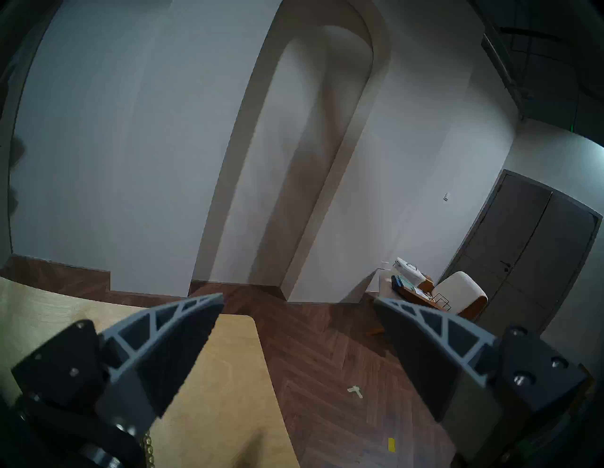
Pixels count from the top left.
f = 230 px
the spot at pixel <387, 353> further from lens than the spot at pixel <79, 194>
Answer: yes
What distance separates the spot at pixel <506, 211> from the camera (m)?
Answer: 2.43
distance from camera to the spot at pixel <244, 80> (m)?
Answer: 1.09
How far does the camera sit from the spot at pixel <380, 338> (m)?
Answer: 1.88
the spot at pixel <161, 43> vs the spot at pixel <109, 201>, which is further away
Answer: spot at pixel <109, 201>
How much distance lies between the spot at pixel <109, 201> and the spot at pixel <380, 338>, point to point (m)?
Answer: 2.21
Between the spot at pixel <161, 43> and the spot at pixel <244, 80>, how far is it (m)?
Answer: 0.43
